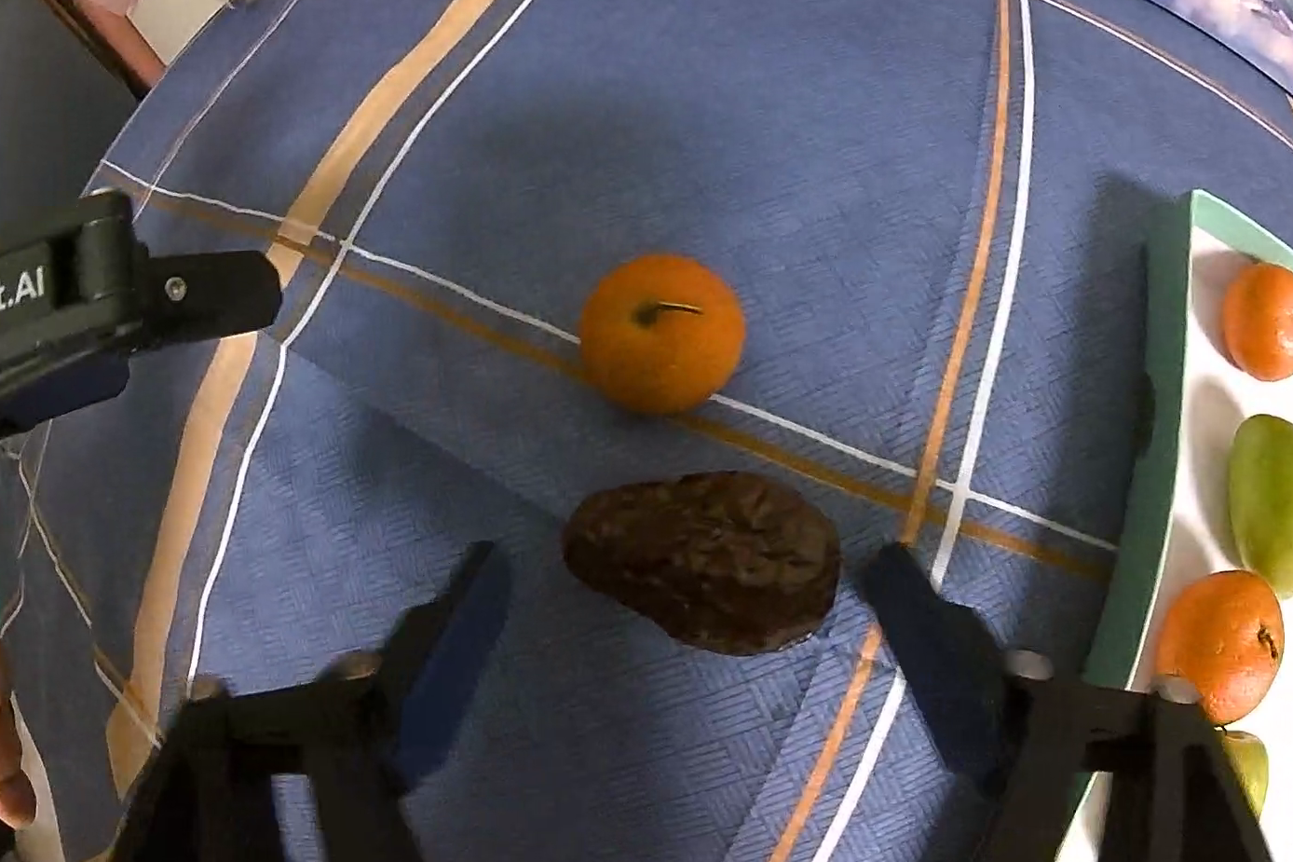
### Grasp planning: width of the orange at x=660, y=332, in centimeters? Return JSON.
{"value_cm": 3.6}

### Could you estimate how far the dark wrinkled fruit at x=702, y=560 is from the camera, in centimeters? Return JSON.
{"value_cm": 10.1}

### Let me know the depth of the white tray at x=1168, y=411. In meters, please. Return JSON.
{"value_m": 0.101}

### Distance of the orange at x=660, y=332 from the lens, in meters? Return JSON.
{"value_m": 0.117}

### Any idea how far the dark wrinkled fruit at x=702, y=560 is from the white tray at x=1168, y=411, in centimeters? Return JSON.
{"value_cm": 11.6}

